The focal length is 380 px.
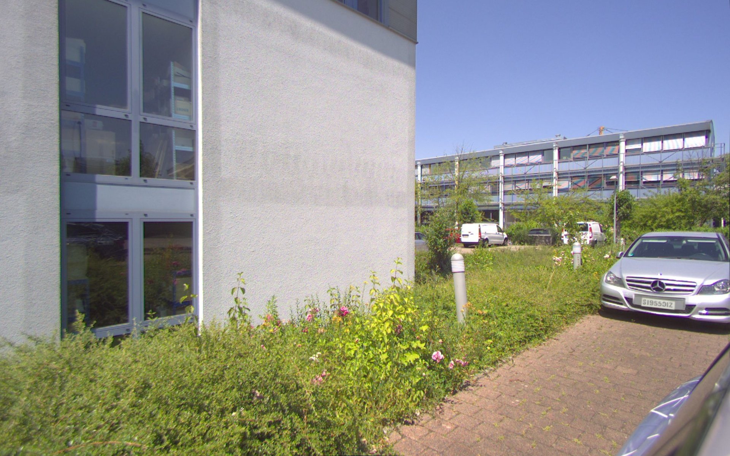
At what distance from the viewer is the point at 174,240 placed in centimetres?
779

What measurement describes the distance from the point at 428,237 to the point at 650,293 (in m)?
10.6

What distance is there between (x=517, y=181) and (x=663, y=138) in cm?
1360

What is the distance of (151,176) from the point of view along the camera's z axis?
19.8ft

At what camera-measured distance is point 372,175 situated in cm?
925

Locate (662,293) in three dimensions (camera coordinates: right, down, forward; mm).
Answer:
(4791, 1065, 5970)

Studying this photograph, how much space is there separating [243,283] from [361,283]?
2.98 m

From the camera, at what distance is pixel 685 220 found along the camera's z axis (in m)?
25.5

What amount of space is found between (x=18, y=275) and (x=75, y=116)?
2.55 metres

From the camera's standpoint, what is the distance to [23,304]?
4922mm

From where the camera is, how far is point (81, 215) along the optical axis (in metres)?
5.46

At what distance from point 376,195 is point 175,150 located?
454 cm

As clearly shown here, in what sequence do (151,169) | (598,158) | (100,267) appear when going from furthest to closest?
(598,158) > (100,267) > (151,169)

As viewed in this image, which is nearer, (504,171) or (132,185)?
(132,185)

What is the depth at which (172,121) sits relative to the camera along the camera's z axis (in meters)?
6.28

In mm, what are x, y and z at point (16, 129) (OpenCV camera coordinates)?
(-4420, -1166, 4853)

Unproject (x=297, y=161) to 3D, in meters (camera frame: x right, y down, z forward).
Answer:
(-1.29, -1.22, 7.75)

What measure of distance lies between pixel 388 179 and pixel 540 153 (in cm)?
3823

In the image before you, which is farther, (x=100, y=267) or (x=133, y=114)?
(x=100, y=267)

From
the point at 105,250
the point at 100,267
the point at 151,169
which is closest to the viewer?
the point at 105,250

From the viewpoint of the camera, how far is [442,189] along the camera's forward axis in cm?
4330

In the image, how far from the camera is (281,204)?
7498 millimetres
